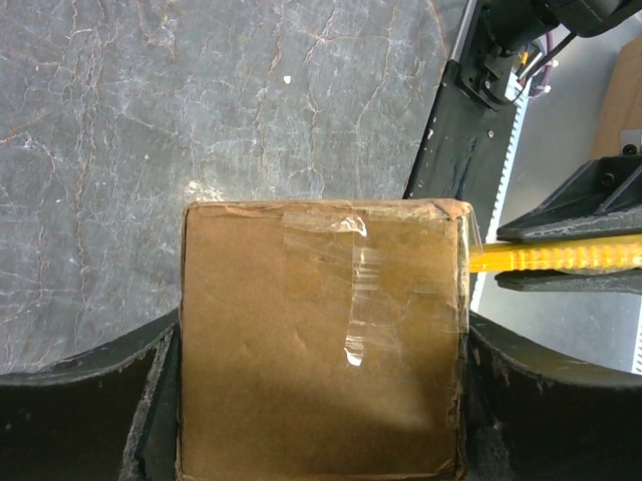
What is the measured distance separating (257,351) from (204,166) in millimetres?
235

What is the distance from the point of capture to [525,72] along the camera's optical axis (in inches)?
19.36

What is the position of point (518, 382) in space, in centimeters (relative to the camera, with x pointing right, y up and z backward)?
(3.5, -2.6, -7.1)

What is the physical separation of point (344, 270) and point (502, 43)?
466 mm

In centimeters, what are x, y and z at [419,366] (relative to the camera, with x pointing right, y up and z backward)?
(2.2, -3.0, -9.4)

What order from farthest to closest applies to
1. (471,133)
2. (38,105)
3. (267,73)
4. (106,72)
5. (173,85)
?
(471,133) → (267,73) → (173,85) → (106,72) → (38,105)

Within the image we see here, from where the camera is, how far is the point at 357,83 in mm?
373

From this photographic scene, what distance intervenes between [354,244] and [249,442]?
2.10 inches

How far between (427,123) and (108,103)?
0.979ft

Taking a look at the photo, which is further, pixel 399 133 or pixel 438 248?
pixel 399 133

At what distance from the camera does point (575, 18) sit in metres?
0.375

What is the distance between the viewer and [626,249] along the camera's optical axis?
138mm

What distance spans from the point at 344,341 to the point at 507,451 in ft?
0.130

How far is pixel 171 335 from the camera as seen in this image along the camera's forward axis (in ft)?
0.307

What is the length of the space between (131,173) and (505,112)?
41.5 centimetres

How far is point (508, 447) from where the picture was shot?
0.075 meters

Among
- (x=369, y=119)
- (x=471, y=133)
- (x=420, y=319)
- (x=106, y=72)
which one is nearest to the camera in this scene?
(x=420, y=319)

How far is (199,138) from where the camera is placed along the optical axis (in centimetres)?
29.9

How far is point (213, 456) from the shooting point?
0.093 metres

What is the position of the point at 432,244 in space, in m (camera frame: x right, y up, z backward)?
(0.026, -0.001, -0.095)

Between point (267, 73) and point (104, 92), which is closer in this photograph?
point (104, 92)

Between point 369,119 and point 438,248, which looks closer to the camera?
point 438,248

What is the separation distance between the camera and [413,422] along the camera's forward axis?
9.4 centimetres
